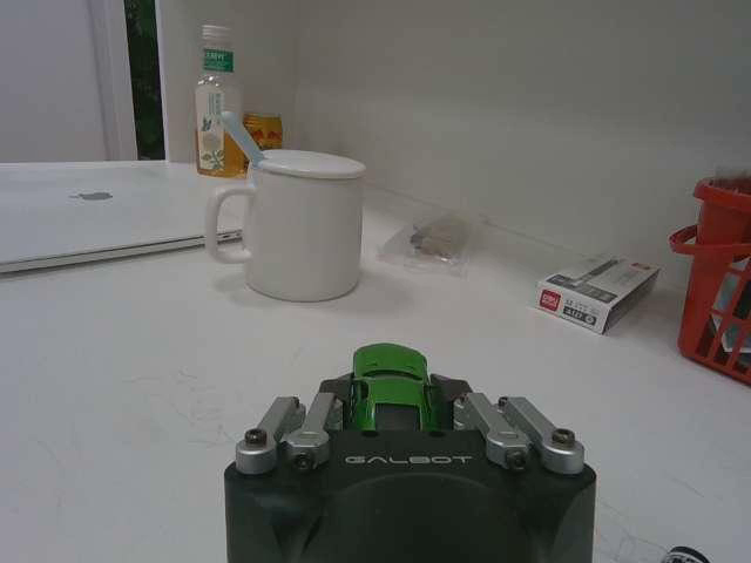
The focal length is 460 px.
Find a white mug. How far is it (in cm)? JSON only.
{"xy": [295, 226], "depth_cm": 31.4}
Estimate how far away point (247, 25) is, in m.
0.756
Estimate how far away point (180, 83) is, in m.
0.721
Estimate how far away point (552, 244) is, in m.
0.542
